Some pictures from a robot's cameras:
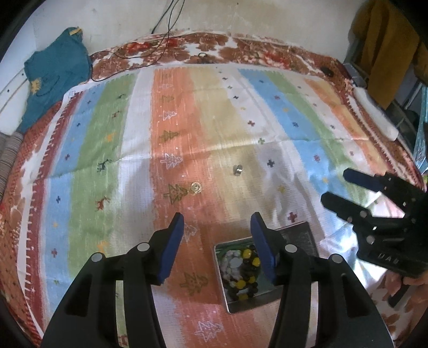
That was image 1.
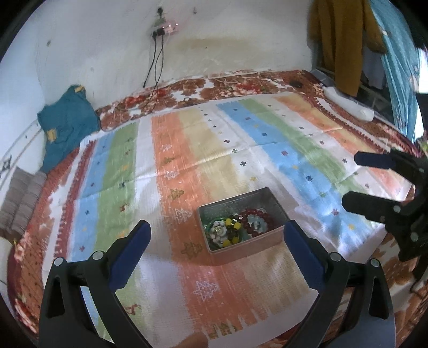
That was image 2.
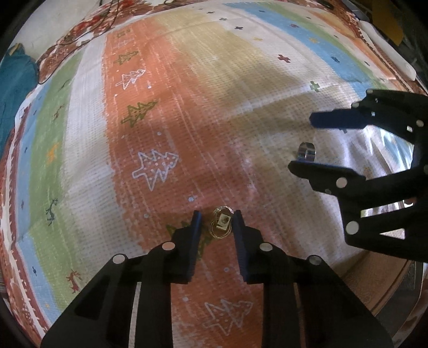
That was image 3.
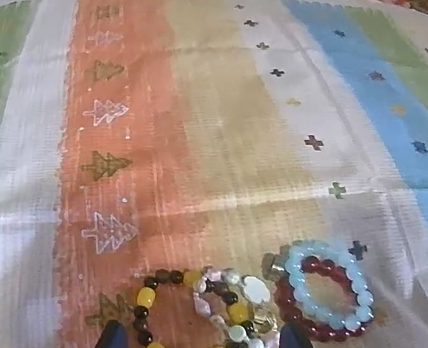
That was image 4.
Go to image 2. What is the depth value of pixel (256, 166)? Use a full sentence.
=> Judging by eye, pixel (256, 166) is 43.6 cm from the camera.
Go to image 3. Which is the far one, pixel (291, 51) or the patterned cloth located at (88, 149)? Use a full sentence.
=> Checking pixel (291, 51) against the patterned cloth located at (88, 149), the farther from the camera turns out to be pixel (291, 51).
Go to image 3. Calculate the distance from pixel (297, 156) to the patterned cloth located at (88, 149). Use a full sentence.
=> Measured in 3D, the distance from pixel (297, 156) to the patterned cloth located at (88, 149) is 20.7 cm.
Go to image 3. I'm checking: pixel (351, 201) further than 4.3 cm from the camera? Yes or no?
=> Yes
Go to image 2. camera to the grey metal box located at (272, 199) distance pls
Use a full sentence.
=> The grey metal box located at (272, 199) sits 28.9 cm from the camera.
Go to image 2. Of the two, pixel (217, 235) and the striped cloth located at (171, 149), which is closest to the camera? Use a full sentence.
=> Pixel (217, 235) and the striped cloth located at (171, 149) differ in depth, and the closer of them is pixel (217, 235).
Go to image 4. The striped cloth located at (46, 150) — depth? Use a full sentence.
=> Measured from the camera, the striped cloth located at (46, 150) is 32.2 cm away.
